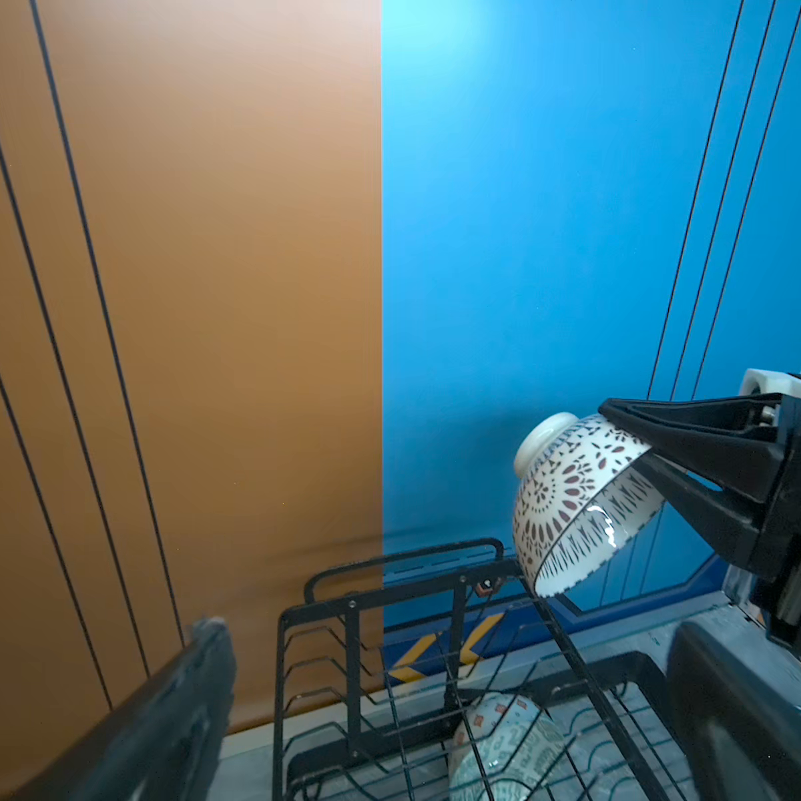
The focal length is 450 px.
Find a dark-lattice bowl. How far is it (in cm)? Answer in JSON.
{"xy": [578, 499], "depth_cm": 19.8}
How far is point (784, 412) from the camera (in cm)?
18.6
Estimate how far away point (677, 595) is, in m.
0.712
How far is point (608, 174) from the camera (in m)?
0.417
